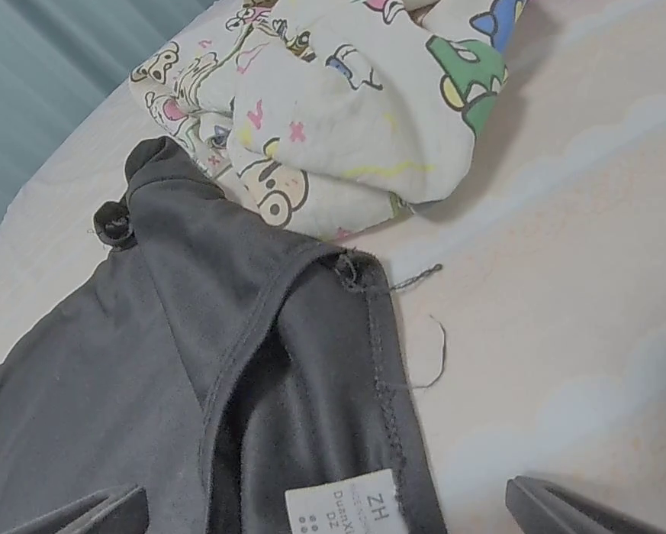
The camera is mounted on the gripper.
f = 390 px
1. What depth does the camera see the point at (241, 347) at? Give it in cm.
13.8 centimeters from the camera.
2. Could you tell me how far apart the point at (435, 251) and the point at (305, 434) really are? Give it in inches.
About 3.2 inches apart.
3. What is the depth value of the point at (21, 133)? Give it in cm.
It's roughly 134.0 centimeters from the lens.
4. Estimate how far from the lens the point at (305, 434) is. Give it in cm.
Close to 12.9 centimeters.
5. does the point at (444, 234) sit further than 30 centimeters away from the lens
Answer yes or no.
No
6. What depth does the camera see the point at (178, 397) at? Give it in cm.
Looks like 17.0 centimeters.
